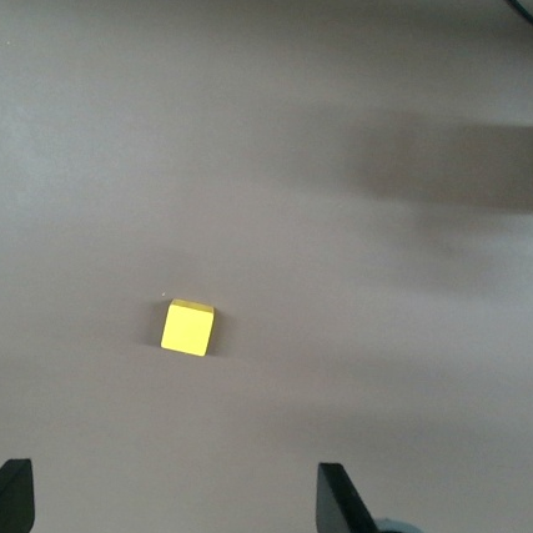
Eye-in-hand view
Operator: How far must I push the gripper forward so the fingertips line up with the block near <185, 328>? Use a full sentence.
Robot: The fingertips would come level with the block near <185, 328> after a forward move of 36.4 centimetres.
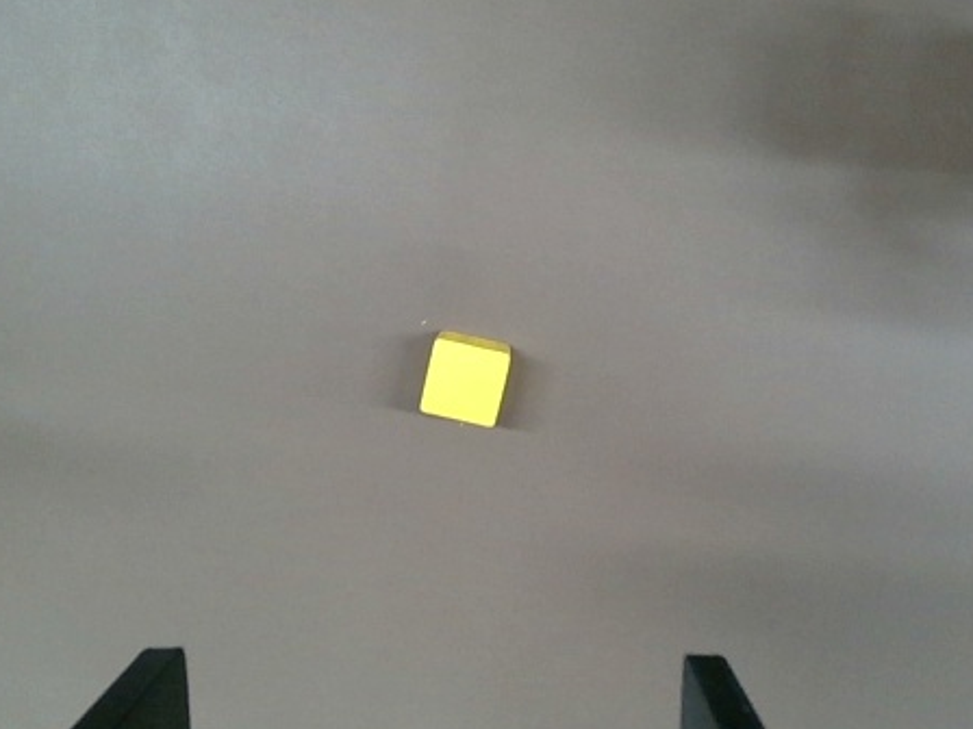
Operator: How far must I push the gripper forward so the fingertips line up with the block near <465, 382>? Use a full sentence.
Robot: The fingertips would come level with the block near <465, 382> after a forward move of 37.6 centimetres.
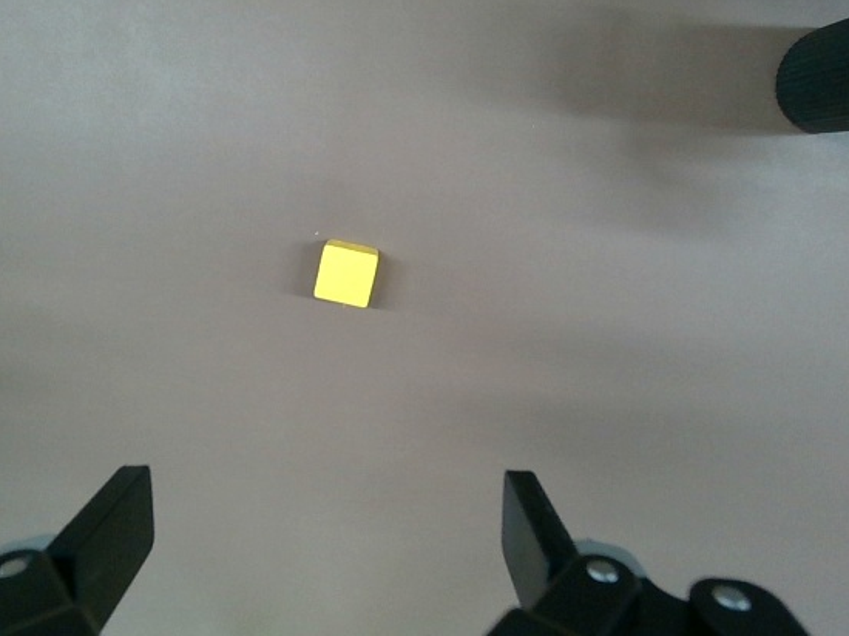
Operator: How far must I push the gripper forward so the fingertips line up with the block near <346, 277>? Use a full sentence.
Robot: The fingertips would come level with the block near <346, 277> after a forward move of 37.6 centimetres.
